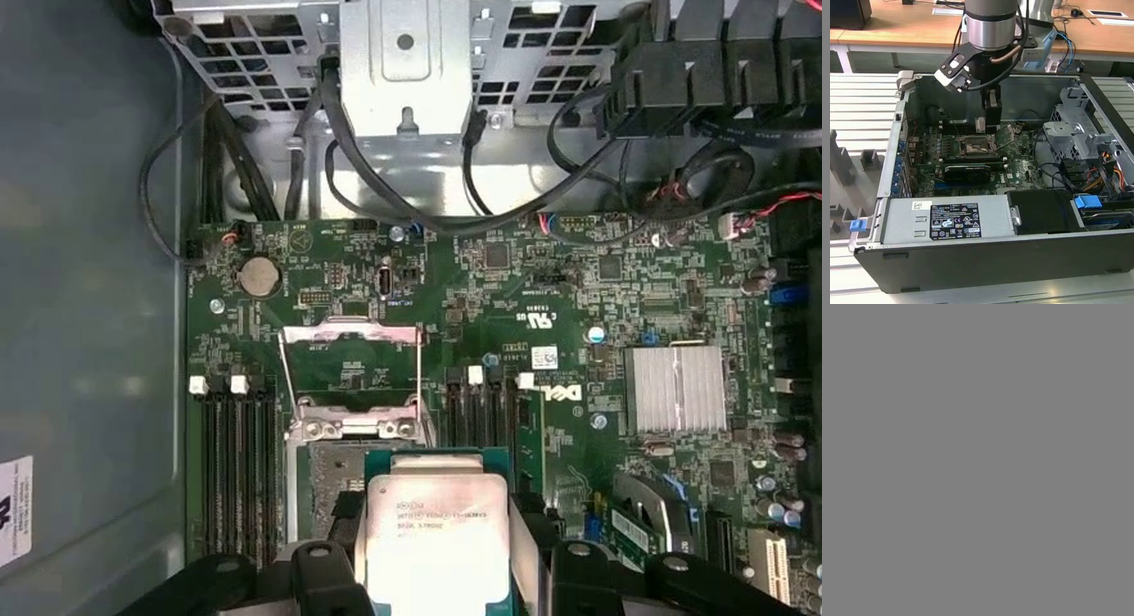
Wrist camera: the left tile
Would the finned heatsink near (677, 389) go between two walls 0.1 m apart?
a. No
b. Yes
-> b
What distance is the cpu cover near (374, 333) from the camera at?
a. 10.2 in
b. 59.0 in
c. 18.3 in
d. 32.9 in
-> a
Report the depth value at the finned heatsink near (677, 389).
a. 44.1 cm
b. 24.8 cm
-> b
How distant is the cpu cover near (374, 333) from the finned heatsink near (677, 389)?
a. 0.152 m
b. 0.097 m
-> a
